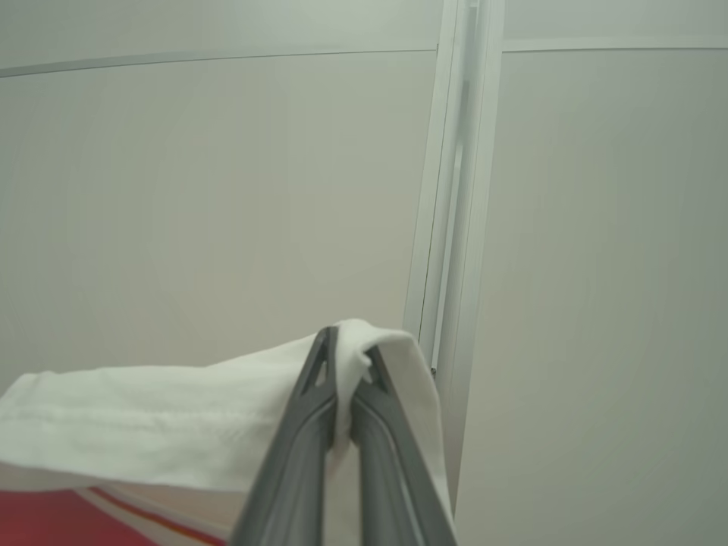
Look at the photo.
From the viewpoint of this photo, the spot at (279, 58) is 51.3 centimetres away.
From the viewpoint of this photo, the spot at (695, 131) is 42.2 centimetres away.
From the viewpoint of this photo, the spot at (592, 421) is 37.2 centimetres away.
